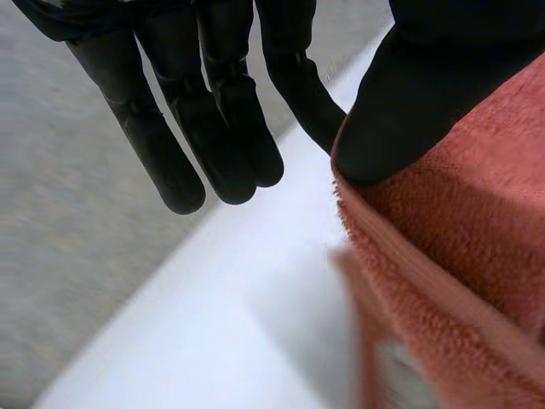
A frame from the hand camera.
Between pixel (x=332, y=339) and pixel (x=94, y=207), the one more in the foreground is pixel (x=332, y=339).
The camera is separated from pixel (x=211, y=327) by 0.347m.
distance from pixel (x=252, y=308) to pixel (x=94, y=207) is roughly 0.382m
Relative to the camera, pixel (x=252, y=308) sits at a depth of 0.322m.
